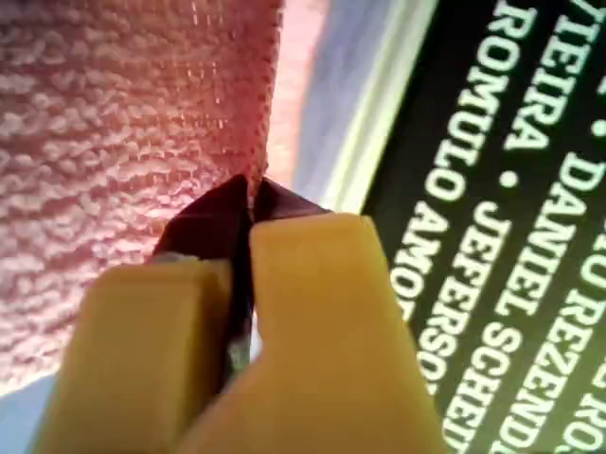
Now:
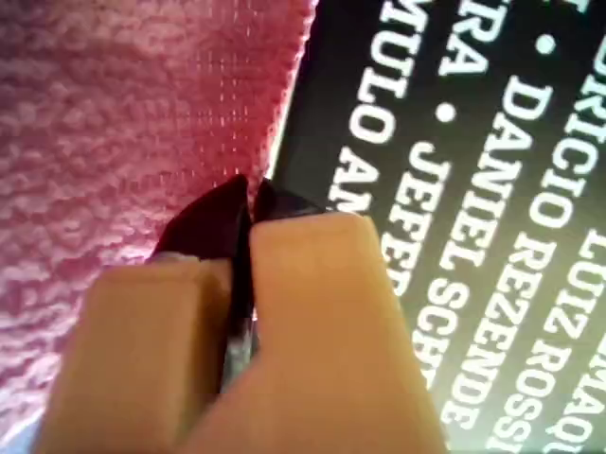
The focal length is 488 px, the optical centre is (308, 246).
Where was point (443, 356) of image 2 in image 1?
[493, 395]
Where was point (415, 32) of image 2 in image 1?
[487, 114]
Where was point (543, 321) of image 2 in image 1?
[591, 375]
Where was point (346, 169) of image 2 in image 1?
[419, 220]
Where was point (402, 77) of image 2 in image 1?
[474, 148]
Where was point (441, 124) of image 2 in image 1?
[505, 189]
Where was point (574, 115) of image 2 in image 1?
out of view
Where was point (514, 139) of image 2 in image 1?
[569, 206]
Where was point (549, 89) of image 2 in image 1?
[602, 165]
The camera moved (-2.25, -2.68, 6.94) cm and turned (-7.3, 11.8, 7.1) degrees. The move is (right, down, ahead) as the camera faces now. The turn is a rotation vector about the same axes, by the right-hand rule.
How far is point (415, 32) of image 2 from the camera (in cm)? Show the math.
Same point in image 1: (487, 114)
Lens distortion: small
With the camera's turn undone = (487, 114) rotated by (7.3, -11.8, -7.1) degrees = (364, 38)
Shift in x = 364 − 415 = -51 px
Pixels from centre = 364 − 308 = 56 px
Depth = (focal length × move right − pixels from centre × move ahead) / shift = (488 × (-2.25) − 56 × 6.94) / (-51) = (-1098 − 388.64) / (-51) = -1486.64 / (-51) = 29.1 cm
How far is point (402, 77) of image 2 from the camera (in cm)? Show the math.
Same point in image 1: (474, 148)
Lens distortion: small
With the camera's turn undone = (474, 148) rotated by (7.3, -11.8, -7.1) degrees = (355, 73)
Shift in x = 355 − 402 = -47 px
Pixels from centre = 355 − 308 = 47 px
Depth = (focal length × move right − pixels from centre × move ahead) / shift = (488 × (-2.25) − 47 × 6.94) / (-47) = (-1098 − 326.18) / (-47) = -1424.18 / (-47) = 30.3 cm
